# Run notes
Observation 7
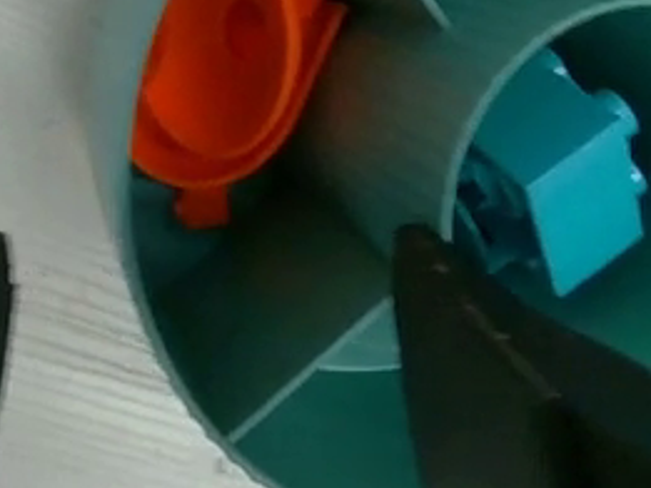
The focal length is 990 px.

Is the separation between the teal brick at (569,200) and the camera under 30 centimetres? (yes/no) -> Yes
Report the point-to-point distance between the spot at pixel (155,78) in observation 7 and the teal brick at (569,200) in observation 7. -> Roughly 8.2 centimetres
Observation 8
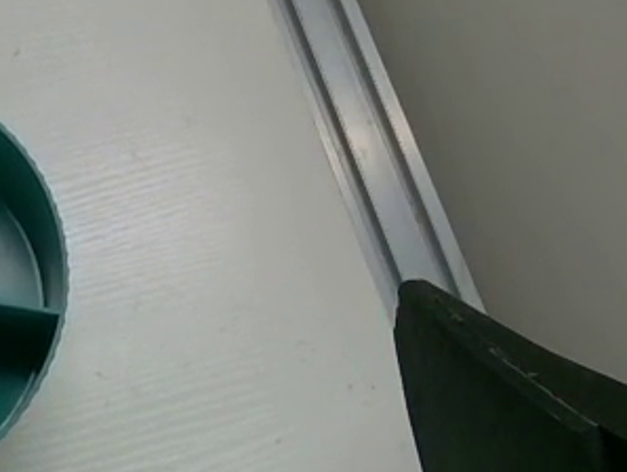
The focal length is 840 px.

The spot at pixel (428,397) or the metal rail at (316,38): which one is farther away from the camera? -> The metal rail at (316,38)
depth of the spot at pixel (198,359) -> Roughly 37.9 centimetres
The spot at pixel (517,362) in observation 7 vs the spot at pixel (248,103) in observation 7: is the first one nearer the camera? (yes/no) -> Yes
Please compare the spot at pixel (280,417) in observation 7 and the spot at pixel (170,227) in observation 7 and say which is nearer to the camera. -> The spot at pixel (280,417) in observation 7
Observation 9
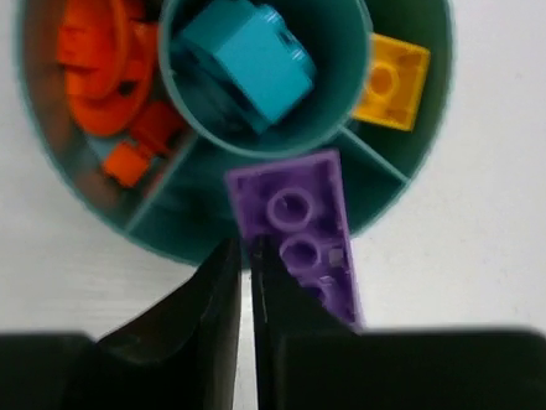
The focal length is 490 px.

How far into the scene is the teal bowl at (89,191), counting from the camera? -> Roughly 16.9 centimetres
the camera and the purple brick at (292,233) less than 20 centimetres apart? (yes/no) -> Yes
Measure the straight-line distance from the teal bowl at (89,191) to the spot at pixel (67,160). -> Roughly 1.3 centimetres
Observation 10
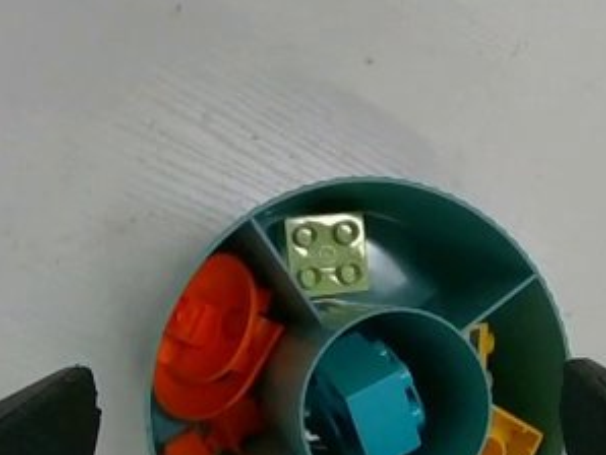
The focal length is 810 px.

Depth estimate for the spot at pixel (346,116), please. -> Roughly 36.8 centimetres
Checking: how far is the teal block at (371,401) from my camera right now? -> Roughly 24.5 centimetres
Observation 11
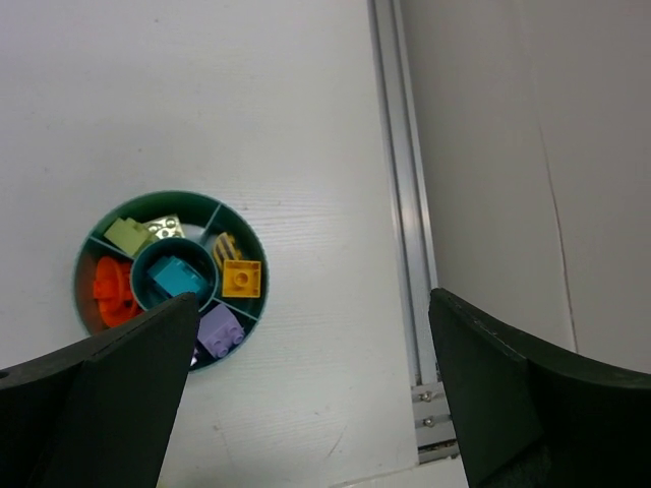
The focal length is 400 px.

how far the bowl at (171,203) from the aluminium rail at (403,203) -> Roughly 29.3 centimetres
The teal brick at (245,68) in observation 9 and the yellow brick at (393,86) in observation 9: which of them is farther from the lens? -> The yellow brick
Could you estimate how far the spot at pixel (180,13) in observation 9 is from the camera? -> Roughly 15.2 centimetres
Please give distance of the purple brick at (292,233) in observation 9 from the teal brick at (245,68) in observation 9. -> Roughly 5.2 centimetres
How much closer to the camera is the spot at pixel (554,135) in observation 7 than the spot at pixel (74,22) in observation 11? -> 25.6 centimetres
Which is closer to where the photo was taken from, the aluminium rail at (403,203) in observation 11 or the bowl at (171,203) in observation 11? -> The bowl
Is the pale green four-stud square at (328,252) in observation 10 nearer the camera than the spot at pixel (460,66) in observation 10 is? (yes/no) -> Yes
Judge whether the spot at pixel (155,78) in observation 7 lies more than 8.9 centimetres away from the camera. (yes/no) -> Yes
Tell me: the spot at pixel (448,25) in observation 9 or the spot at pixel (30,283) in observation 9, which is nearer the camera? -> The spot at pixel (448,25) in observation 9
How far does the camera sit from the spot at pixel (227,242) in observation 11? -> Roughly 37.1 centimetres
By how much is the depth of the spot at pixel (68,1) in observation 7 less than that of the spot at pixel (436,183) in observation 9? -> 6.5 centimetres
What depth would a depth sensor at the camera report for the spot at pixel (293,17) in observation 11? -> Roughly 49.9 centimetres
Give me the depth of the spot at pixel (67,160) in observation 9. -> Roughly 16.6 centimetres
